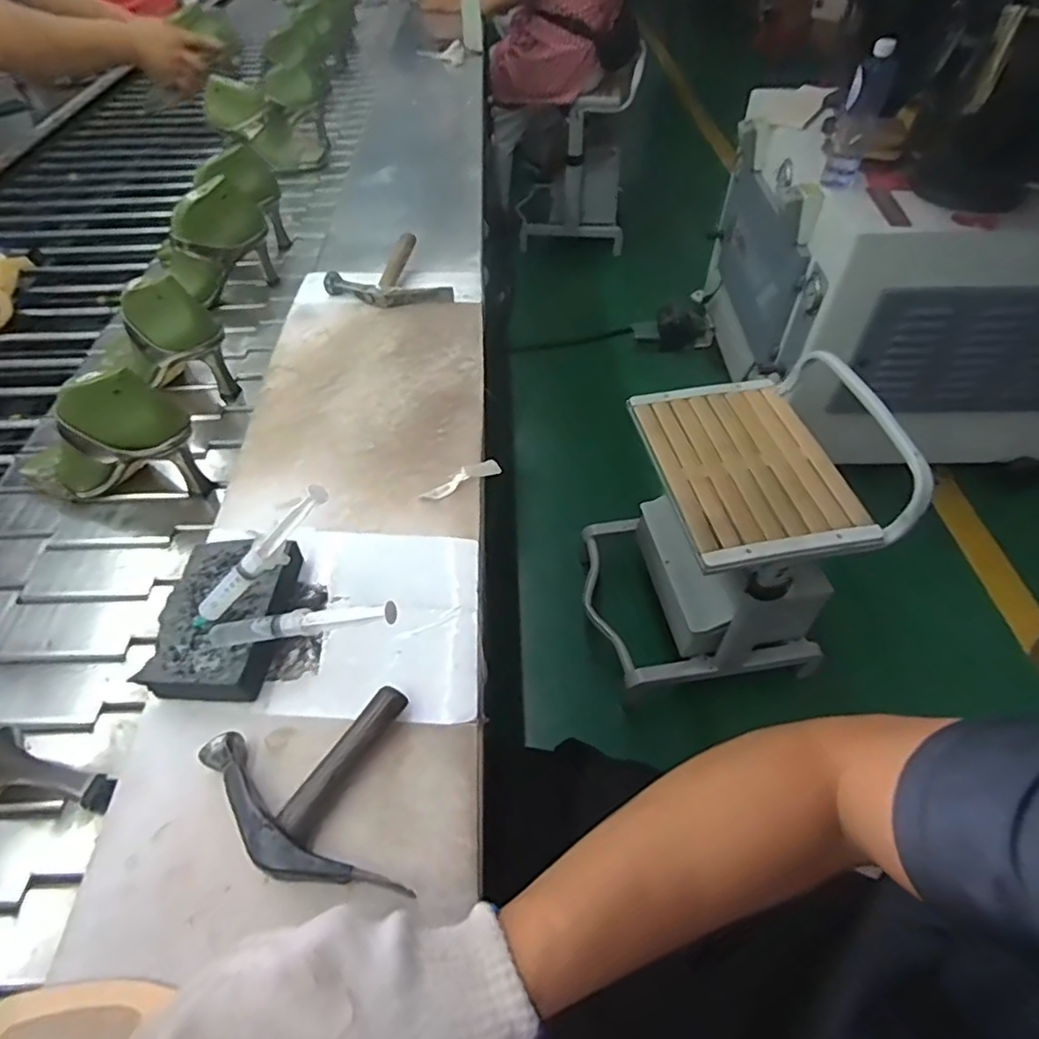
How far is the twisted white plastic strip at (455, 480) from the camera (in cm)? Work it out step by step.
Edge pixels: (419, 497), (497, 463)
Actual size: about 8.5 cm
Size in pixels = sqrt((497 - 419)^2 + (497 - 463)^2) = 85 px
Focal length: about 610 px
Distance = focal length * actual size / size in pixels = 610 * 8.5 / 85 = 61.0 cm
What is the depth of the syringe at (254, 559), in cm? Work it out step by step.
Edge pixels: (193, 625), (328, 495)
Actual size: about 13.3 cm
Size in pixels = sqrt((328 - 193)^2 + (625 - 495)^2) = 187 px
Distance = focal length * actual size / size in pixels = 610 * 13.3 / 187 = 43.4 cm
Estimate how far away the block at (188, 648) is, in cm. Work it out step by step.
Edge pixels: (245, 539), (180, 699)
Actual size: about 13.8 cm
Size in pixels = sqrt((245 - 180)^2 + (699 - 539)^2) = 173 px
Distance = focal length * actual size / size in pixels = 610 * 13.8 / 173 = 48.7 cm
